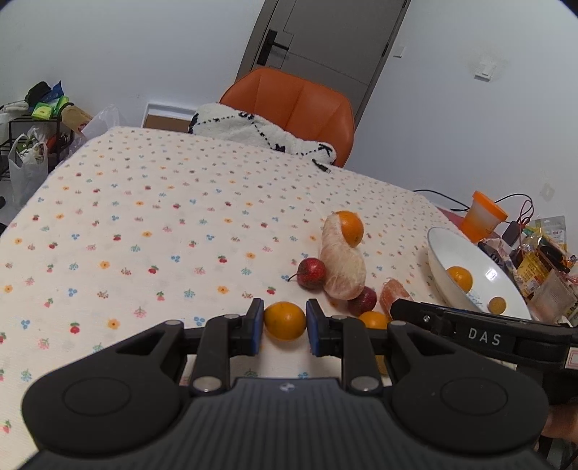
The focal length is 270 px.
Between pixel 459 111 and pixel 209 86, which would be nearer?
pixel 459 111

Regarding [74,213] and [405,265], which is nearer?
[74,213]

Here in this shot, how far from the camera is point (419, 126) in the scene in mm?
1221

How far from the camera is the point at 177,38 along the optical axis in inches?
44.08

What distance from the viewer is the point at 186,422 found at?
0.045m

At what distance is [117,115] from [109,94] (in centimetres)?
26.3

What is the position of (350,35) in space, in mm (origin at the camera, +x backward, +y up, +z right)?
(-1316, 1325, 403)

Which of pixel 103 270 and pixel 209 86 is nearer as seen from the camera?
pixel 103 270

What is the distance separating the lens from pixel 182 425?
0.142 ft

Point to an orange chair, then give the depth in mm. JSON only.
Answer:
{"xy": [300, 105], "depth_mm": 882}

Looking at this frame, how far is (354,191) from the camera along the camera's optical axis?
46.4 centimetres

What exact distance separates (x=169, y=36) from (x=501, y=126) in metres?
1.737

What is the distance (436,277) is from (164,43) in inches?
66.64

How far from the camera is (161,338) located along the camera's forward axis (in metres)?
0.088

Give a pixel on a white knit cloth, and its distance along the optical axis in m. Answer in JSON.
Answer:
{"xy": [253, 130], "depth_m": 0.777}

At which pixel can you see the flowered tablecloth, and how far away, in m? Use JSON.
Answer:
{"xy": [145, 224], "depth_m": 0.210}

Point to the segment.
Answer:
(392, 297)

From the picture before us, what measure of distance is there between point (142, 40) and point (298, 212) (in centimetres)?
158.7

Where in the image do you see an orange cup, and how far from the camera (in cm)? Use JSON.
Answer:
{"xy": [484, 217], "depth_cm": 48.2}

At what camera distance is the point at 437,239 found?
0.338 m

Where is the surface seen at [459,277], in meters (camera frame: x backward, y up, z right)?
(-0.262, -0.041, 0.197)

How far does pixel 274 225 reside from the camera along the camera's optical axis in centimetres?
27.9
